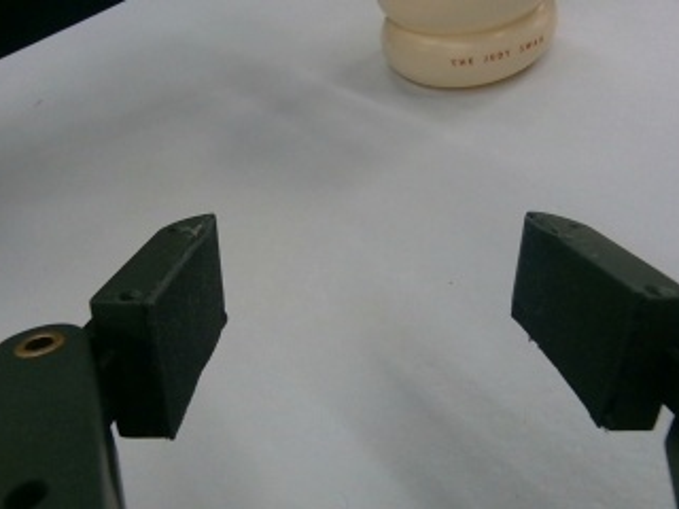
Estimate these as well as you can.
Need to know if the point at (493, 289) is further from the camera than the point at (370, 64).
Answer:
no
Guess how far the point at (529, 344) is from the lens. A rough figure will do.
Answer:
roughly 6 inches
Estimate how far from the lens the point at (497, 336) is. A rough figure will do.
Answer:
roughly 6 inches
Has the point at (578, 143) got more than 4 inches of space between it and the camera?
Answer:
yes
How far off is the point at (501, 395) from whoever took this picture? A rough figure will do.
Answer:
roughly 6 inches
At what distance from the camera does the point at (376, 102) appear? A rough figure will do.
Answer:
roughly 11 inches
